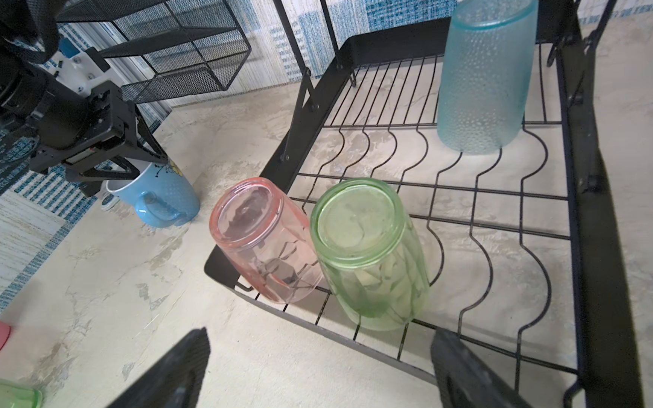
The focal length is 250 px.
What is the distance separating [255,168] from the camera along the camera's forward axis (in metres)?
0.431

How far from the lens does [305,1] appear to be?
46.7 cm

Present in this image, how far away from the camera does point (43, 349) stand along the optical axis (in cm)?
34.9

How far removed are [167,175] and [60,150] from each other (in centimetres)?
11.0

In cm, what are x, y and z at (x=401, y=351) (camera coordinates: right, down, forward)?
(6.1, 11.2, 21.0)

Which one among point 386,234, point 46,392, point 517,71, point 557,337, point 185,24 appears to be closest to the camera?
point 386,234

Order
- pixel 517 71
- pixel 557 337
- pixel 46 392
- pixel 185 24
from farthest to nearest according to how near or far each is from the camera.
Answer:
pixel 185 24 → pixel 46 392 → pixel 517 71 → pixel 557 337

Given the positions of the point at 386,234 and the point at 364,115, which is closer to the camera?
the point at 386,234

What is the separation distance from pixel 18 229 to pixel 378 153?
73.8cm

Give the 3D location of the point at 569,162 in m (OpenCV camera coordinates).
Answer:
(0.225, -0.036, 0.242)

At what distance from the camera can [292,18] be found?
0.495m

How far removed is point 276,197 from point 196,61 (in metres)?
0.556

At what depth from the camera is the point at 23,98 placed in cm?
20.6

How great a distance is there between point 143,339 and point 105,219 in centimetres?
31.8

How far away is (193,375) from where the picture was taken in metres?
0.085

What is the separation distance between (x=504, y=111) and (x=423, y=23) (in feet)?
0.690

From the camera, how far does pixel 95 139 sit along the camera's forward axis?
0.247 m

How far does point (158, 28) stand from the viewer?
22.04 inches

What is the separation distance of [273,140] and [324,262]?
34.5 centimetres

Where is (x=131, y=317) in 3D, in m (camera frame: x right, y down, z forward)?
(-0.262, 0.141, 0.332)

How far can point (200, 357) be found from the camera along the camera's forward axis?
0.294 feet

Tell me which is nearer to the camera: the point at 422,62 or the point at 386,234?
the point at 386,234

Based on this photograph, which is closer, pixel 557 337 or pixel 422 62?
pixel 557 337
